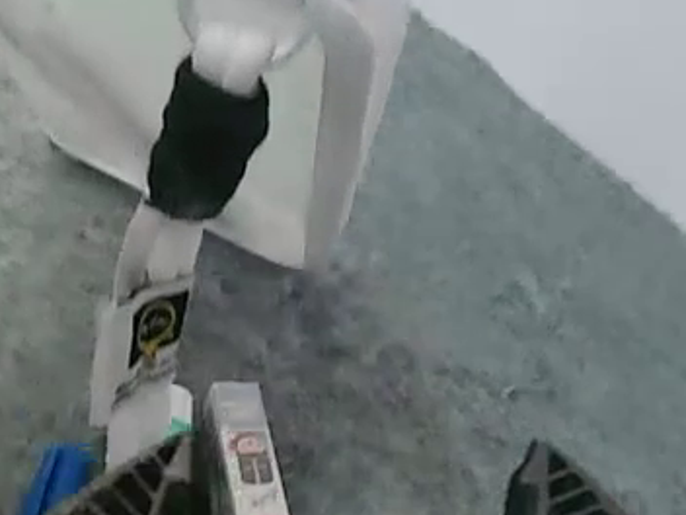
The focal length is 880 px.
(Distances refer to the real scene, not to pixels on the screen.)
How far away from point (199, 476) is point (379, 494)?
0.172 meters

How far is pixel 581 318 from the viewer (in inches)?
15.49

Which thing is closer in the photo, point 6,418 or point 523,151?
point 6,418

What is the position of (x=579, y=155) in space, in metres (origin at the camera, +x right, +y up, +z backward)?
(0.122, 0.053, -0.465)

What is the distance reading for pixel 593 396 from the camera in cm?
36.4

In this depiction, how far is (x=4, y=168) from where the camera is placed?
0.318 meters

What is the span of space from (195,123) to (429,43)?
33.6cm

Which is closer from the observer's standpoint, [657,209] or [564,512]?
[564,512]

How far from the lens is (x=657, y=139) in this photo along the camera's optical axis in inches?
18.10

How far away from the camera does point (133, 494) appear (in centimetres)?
10.8

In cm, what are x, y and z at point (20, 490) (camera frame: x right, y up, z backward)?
(-9.1, -6.5, -24.1)

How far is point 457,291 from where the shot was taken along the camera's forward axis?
0.373 metres

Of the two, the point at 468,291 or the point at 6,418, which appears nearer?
the point at 6,418

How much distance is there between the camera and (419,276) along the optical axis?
370 millimetres

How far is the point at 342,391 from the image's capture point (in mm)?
305

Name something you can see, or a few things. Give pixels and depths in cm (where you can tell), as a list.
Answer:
- black band [205, 141]
- small white eraser [250, 506]: 24.8 cm
- pouch [100, 24]

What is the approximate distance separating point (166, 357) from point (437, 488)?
111mm

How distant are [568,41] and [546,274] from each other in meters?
0.138
